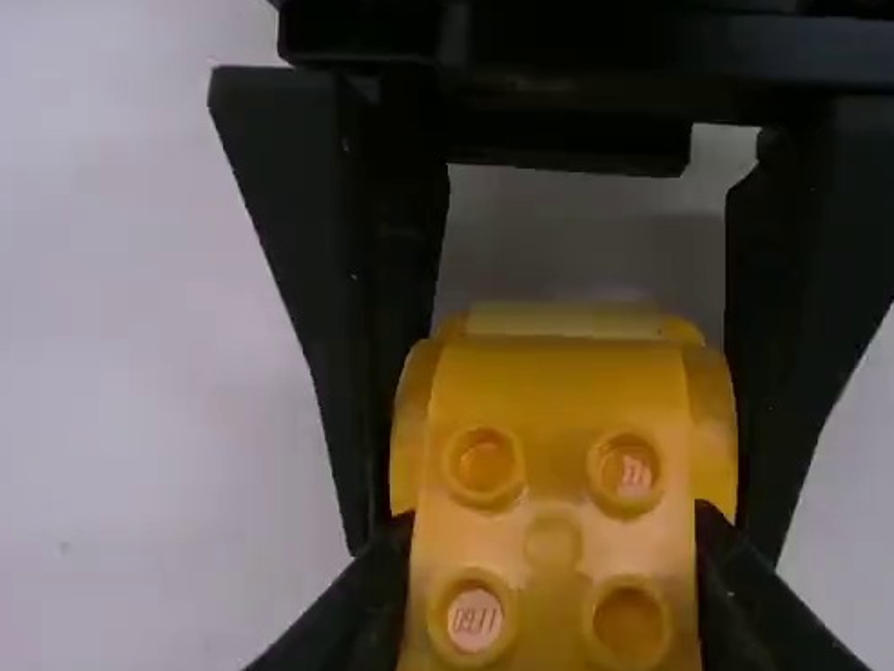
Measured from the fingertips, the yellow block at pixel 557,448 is 1.9 cm away.
